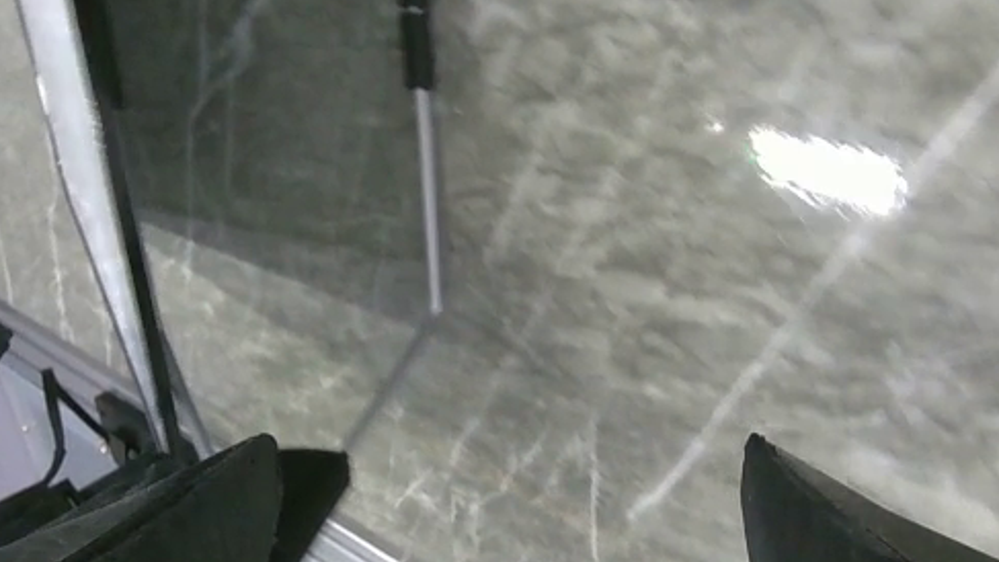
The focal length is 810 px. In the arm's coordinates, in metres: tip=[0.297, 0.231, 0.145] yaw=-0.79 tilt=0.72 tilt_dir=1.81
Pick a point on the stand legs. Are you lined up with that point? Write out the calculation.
Stand legs: pixel (423, 115)
Where the gripper would land if lowered straight down: (786, 239)
Error right in the picture ≈ -0.142 m
Error up in the picture ≈ 0.018 m
Picture right, in the arm's axes = (cos(yaw), sin(yaw)) = (cos(-0.79), sin(-0.79)) = (0.704, -0.710)
Picture up, in the arm's axes = (-sin(yaw), cos(yaw)) = (0.710, 0.704)
Move = error right × picture right + error up × picture up = -0.142 × (0.704, -0.710) + 0.018 × (0.710, 0.704) = (-0.087, 0.113) m
Target = tip + move = (0.297, 0.231) + (-0.087, 0.113) = (0.210, 0.344) m
Distance to move = √((-0.087)² + 0.113²) = 0.143 m
Lined up (within 0.02 m)? 0.143 ≥ 0.02, so no
